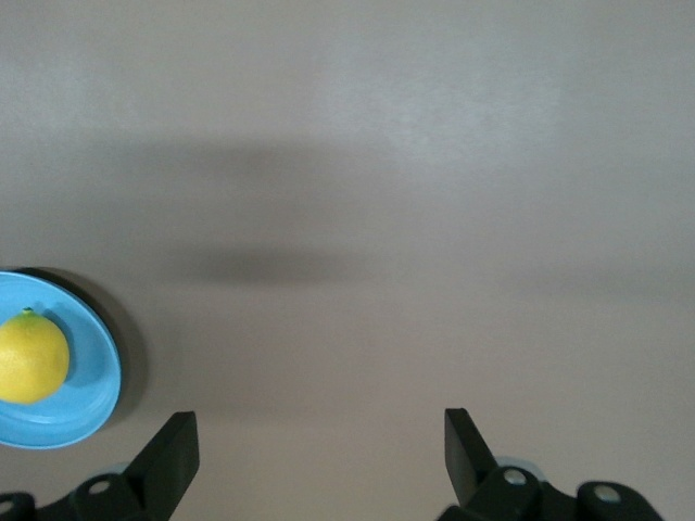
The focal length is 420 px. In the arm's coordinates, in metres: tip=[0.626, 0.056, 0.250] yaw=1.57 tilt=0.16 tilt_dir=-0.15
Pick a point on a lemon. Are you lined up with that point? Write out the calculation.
Lemon: pixel (32, 357)
Spot straight below the gripper: (342, 252)
Error right in the image ≈ -0.287 m
Error up in the image ≈ -0.086 m
Image right, in the arm's axes = (cos(yaw), sin(yaw)) = (cos(1.57), sin(1.57)) = (0.001, 1.000)
Image up, in the arm's axes = (-sin(yaw), cos(yaw)) = (-1.000, 0.001)
Move = error right × image right + error up × image up = -0.287 × (0.001, 1.000) + (-0.086) × (-1.000, 0.001) = (0.086, -0.287) m
Goal = tip + move = (0.626, 0.056) + (0.086, -0.287) = (0.712, -0.231) m
Distance to move = √(0.086² + (-0.287)²) = 0.300 m
Lined up (within 0.02 m)? 0.300 ≥ 0.02, so no
